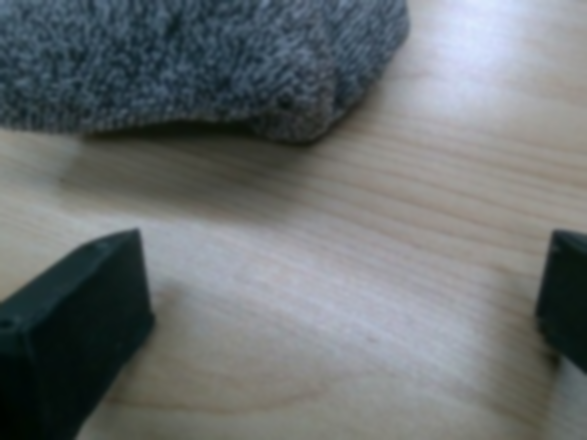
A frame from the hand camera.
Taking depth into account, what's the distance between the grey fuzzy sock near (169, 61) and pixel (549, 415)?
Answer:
around 111 millimetres
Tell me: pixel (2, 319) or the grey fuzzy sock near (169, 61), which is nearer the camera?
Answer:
pixel (2, 319)
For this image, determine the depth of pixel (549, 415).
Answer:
around 85 millimetres
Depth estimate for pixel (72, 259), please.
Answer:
around 70 millimetres
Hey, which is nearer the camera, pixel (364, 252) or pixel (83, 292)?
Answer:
pixel (83, 292)
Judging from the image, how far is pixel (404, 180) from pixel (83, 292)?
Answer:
around 85 millimetres
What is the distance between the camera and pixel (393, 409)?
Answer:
around 87 millimetres
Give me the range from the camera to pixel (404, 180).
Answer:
around 113 millimetres
